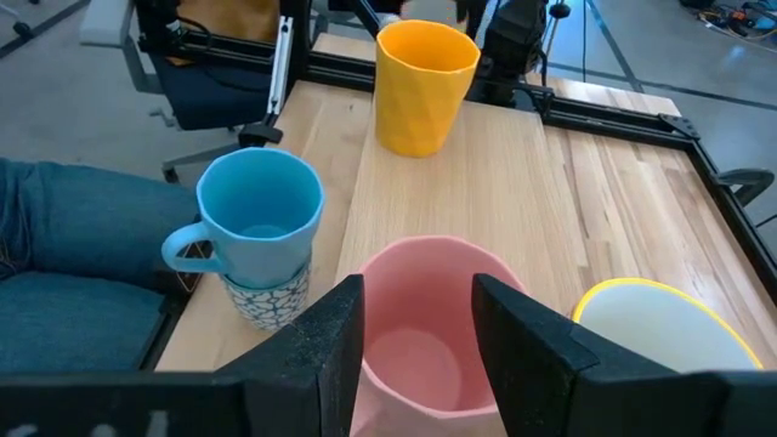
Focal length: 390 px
If a sensor reports each object's distance from the lens in meters, which reading would be lower, the blue mug seen at [260, 188] or the pink mug seen at [408, 284]?
The pink mug.
Suppose a robot drags the yellow-dotted white mug seen at [637, 311] a little to the right. Relative to the image, is that away from the centre or toward the centre?
Away from the centre.
First claim: the pink mug seen at [408, 284] is closer to the camera than the blue mug seen at [260, 188]. Second claim: the blue mug seen at [260, 188] is closer to the camera than the pink mug seen at [408, 284]. Which should be accepted, the second claim or the first claim?
The first claim.
Would nudging the blue mug seen at [260, 188] leftward in the camera's view give it more room from the pink mug seen at [408, 284]?
Yes.
On a mirror-reversed display of this view, which side of the yellow-dotted white mug seen at [637, 311] would the blue mug seen at [260, 188] show up on, right or left?
Right.
With a horizontal ruler's zero at the left edge of the photo, which has the smaller reading, the pink mug seen at [408, 284] or the patterned mug seen at [271, 305]?
The patterned mug.
